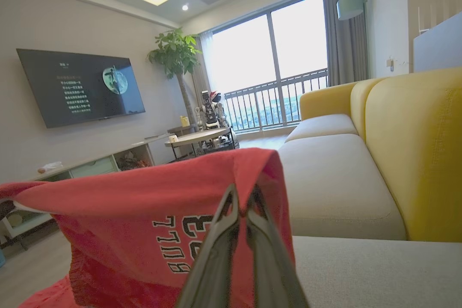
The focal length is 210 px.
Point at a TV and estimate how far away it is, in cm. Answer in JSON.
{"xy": [84, 89], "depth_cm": 208.9}
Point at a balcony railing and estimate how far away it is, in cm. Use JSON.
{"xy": [256, 111], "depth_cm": 362.9}
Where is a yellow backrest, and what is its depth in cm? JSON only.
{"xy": [440, 111], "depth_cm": 40.7}
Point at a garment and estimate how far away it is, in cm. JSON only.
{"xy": [151, 197], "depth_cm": 13.9}
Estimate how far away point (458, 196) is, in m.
0.41
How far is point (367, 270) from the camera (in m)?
0.36
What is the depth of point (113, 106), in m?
2.34
